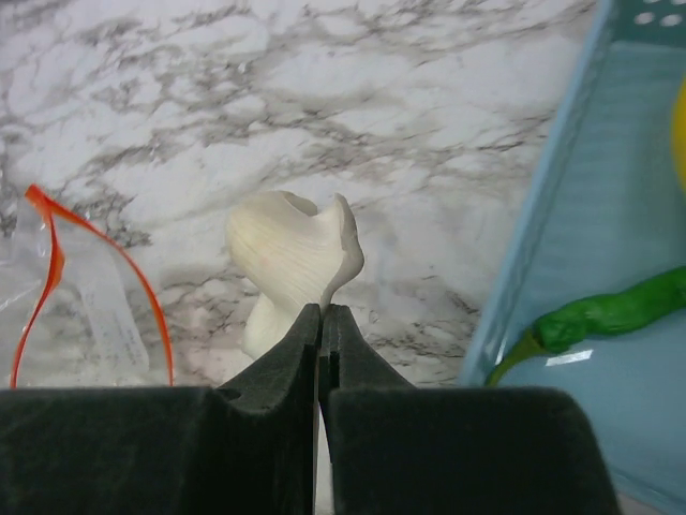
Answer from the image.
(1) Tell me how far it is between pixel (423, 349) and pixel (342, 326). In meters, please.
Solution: Approx. 0.166 m
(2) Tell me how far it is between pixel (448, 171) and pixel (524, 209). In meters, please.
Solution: Approx. 0.117 m
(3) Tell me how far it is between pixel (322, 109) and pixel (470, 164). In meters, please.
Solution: Approx. 0.135 m
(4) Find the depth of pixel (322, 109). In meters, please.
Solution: Approx. 0.354 m
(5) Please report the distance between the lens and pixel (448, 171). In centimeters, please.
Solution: Approx. 30.2 cm
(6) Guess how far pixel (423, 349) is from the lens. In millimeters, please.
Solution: Approx. 270 mm
